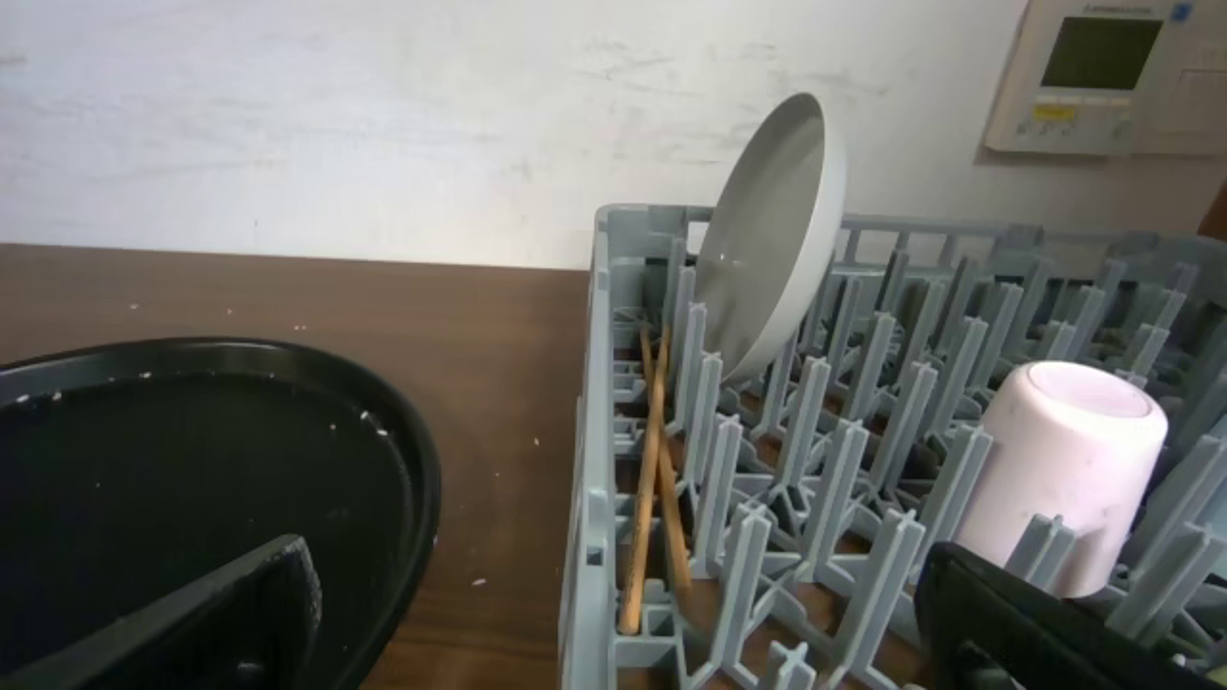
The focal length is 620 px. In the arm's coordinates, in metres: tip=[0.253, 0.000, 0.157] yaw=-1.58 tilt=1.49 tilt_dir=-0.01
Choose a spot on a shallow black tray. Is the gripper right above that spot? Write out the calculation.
Shallow black tray: pixel (198, 447)
Going straight down, the gripper lands: below the image
Offset right in the image ~ -0.235 m
Offset up in the image ~ 0.218 m
Image right, in the arm's axes = (cos(yaw), sin(yaw)) = (cos(-1.58), sin(-1.58)) = (-0.009, -1.000)
Image up, in the arm's axes = (-sin(yaw), cos(yaw)) = (1.000, -0.009)
Move = offset right * image right + offset up * image up = -0.235 * (-0.009, -1.000) + 0.218 * (1.000, -0.009) = (0.220, 0.233) m
New position = tip + move = (0.253, 0.000) + (0.220, 0.233) = (0.473, 0.233) m
Distance to move = sqrt(0.220**2 + 0.233**2) = 0.320 m
Lined up (within 0.02 m)? 0.320 >= 0.02, so no
